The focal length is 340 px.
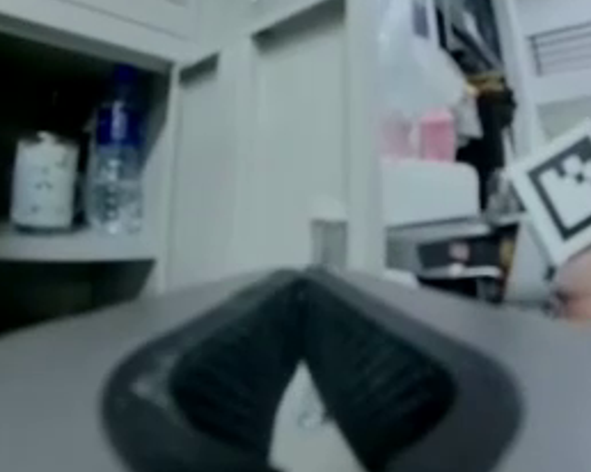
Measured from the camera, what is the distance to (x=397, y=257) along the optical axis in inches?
9.78

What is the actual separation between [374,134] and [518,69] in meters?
5.99

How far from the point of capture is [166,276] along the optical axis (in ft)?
1.20

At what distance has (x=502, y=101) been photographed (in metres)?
1.36

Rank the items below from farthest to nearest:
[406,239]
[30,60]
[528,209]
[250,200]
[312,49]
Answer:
[30,60] > [250,200] > [406,239] > [312,49] > [528,209]

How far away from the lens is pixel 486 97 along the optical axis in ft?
4.33

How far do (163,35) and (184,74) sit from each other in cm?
5.1

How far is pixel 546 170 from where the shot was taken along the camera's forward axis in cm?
18.2

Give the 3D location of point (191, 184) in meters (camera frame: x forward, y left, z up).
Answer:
(0.337, 0.103, 0.047)

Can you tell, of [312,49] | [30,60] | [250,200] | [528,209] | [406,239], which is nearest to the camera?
[528,209]

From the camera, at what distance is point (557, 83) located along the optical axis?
4.68 m

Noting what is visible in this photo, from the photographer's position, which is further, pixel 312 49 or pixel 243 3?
pixel 243 3

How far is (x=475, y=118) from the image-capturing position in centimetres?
132.5

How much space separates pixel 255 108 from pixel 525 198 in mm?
199

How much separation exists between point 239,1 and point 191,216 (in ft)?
0.94

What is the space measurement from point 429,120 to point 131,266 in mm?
756

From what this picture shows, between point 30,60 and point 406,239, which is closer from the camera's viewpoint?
point 406,239

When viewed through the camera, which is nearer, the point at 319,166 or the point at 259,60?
the point at 319,166

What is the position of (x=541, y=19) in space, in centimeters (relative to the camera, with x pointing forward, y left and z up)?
(446.7, -449.0, 341.4)

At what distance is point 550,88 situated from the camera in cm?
477.4

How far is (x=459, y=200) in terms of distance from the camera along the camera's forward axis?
2.693ft

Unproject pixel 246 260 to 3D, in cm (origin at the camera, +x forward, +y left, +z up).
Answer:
(26.9, 3.7, -1.9)

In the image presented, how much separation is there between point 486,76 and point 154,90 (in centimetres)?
149.3
